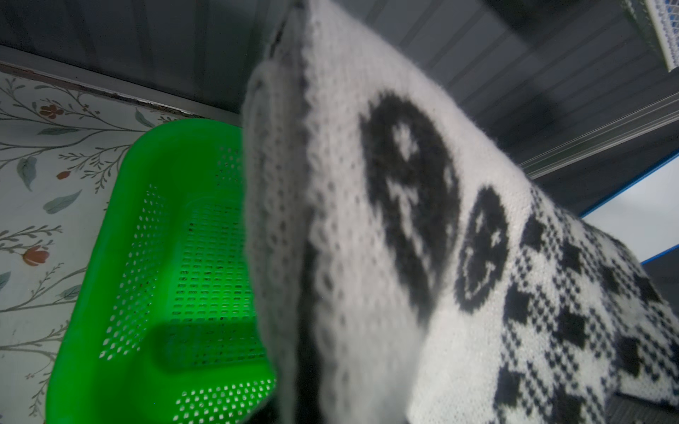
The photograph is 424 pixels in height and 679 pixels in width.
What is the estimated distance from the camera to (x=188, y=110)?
0.34 m

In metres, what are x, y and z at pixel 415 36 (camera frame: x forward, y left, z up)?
(0.297, -0.095, 0.203)

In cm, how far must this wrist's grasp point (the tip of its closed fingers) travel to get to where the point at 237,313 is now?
22.6

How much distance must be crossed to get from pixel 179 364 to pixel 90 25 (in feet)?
1.14

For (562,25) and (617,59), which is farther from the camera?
(617,59)

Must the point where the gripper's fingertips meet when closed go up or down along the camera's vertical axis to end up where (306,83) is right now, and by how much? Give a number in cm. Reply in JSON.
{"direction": "up", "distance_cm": 7.9}

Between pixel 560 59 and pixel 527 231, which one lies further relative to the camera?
pixel 560 59

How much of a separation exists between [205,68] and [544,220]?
394 mm

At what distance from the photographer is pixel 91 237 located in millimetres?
238

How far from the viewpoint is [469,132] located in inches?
5.02

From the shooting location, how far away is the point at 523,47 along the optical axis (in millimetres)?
322

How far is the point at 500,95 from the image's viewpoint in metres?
0.40

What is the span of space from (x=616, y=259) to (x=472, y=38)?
274mm

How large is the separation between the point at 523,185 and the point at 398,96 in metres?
0.13

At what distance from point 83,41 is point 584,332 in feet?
1.75

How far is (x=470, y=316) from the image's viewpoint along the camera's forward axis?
124 mm

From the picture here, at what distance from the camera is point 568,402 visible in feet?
0.49

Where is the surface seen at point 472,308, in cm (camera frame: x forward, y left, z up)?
(12.5, -7.0, -4.8)

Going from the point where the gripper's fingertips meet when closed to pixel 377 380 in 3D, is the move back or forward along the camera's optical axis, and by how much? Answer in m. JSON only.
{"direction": "back", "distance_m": 0.040}

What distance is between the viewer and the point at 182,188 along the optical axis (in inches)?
10.29

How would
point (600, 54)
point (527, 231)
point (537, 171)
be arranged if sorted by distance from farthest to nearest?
point (537, 171) > point (600, 54) > point (527, 231)

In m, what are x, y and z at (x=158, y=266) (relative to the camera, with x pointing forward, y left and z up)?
(0.240, 0.182, -0.052)

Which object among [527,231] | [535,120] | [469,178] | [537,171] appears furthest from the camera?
[537,171]

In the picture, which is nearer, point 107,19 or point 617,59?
point 107,19

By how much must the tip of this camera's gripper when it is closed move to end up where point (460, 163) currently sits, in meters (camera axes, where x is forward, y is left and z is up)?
(0.015, -0.056, 0.071)

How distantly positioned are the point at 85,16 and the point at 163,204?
204 mm

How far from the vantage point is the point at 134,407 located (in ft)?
0.57
